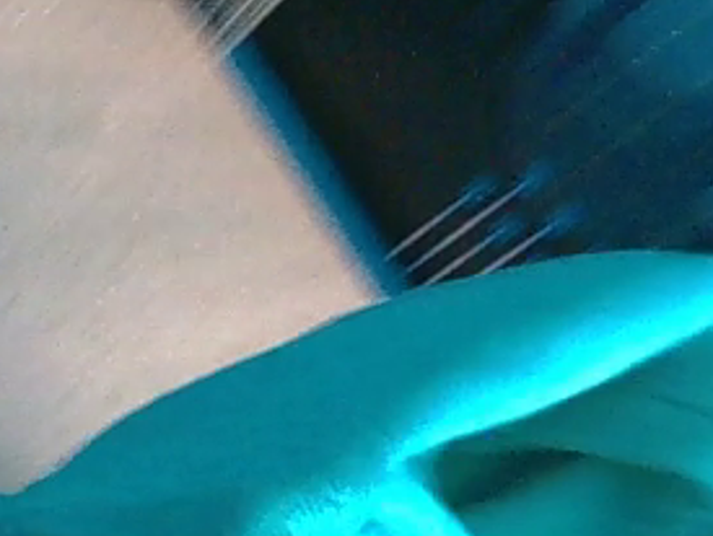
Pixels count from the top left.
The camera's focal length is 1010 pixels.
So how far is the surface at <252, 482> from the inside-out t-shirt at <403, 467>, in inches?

0.8

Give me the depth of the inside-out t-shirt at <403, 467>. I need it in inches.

4.2

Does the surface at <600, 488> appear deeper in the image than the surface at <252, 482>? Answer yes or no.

Yes

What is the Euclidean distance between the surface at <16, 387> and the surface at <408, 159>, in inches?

17.5

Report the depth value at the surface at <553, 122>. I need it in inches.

30.0

